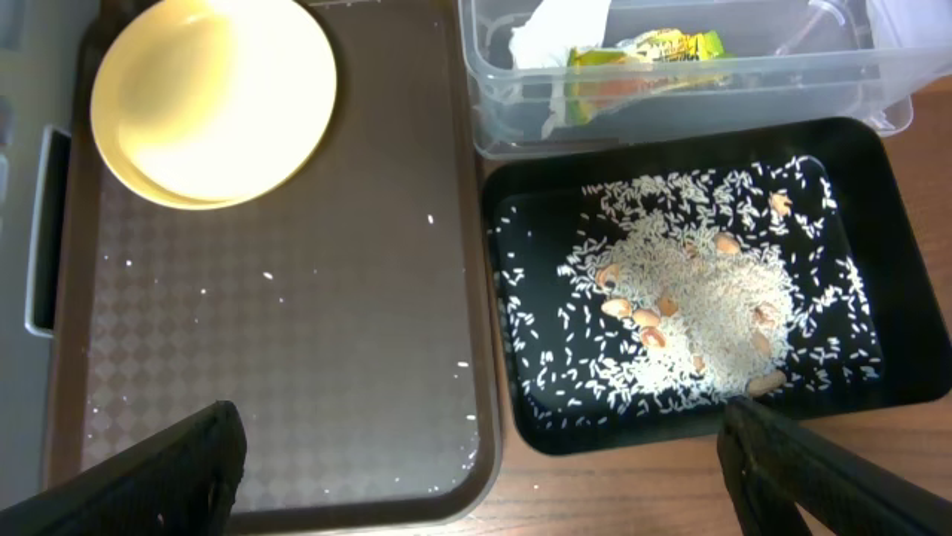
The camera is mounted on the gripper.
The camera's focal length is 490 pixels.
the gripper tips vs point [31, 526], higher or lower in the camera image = higher
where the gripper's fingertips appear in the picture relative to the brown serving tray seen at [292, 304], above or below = below
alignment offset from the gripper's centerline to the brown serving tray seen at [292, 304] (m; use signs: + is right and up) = [-0.129, -0.096]
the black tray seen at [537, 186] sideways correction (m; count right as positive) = +0.046
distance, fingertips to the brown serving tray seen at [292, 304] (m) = 0.279
